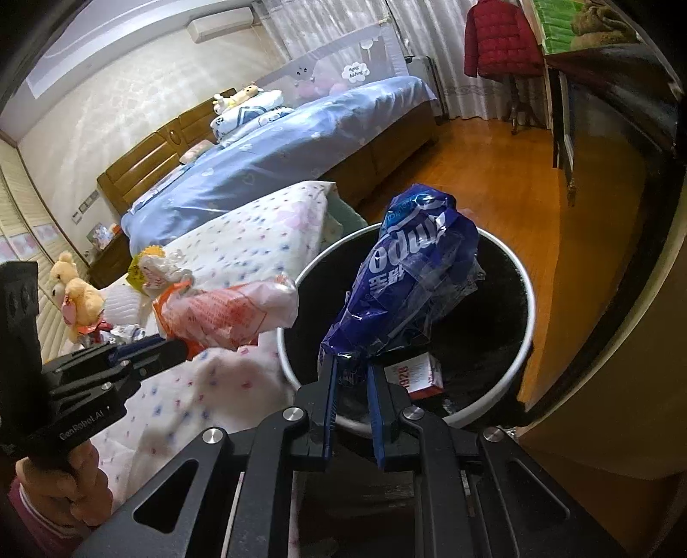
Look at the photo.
Point to a blue snack bag, then give the depth in cm. Not visible? Then just say "null".
(412, 275), 10.5 cm
Which sits closer to the camera, the spot at (348, 213) or the spot at (428, 93), in this frame?
Out of the spot at (348, 213) and the spot at (428, 93), closest to the camera is the spot at (348, 213).
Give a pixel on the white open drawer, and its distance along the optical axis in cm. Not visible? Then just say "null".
null
How long would a straight line from the trash bin located at (526, 339) to the spot at (252, 329) be? Not visible? Then just say "null".
Between the trash bin located at (526, 339) and the spot at (252, 329), the distance is 16.0 cm.
